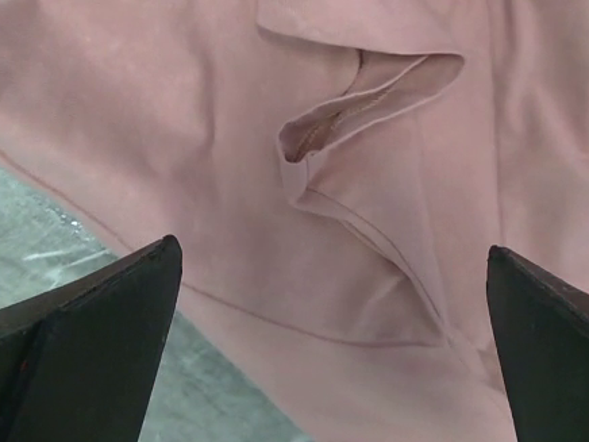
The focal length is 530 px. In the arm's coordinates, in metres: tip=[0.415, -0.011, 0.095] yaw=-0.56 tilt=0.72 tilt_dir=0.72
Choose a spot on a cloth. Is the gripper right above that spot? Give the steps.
Cloth: pixel (347, 77)
Going straight down, the gripper lands at: (300, 205)
Offset right in the image ≈ 0.023 m
Offset up in the image ≈ 0.051 m
Image right, in the arm's axes = (cos(yaw), sin(yaw)) = (cos(-0.56), sin(-0.56)) = (0.847, -0.531)
Image up, in the arm's axes = (-sin(yaw), cos(yaw)) = (0.531, 0.847)
Move = offset right × image right + offset up × image up = 0.023 × (0.847, -0.531) + 0.051 × (0.531, 0.847) = (0.047, 0.031) m
Target = tip + move = (0.415, -0.011) + (0.047, 0.031) = (0.462, 0.020) m
Distance to move = √(0.047² + 0.031²) = 0.056 m
Lined up (within 0.02 m)? 0.056 ≥ 0.02, so no
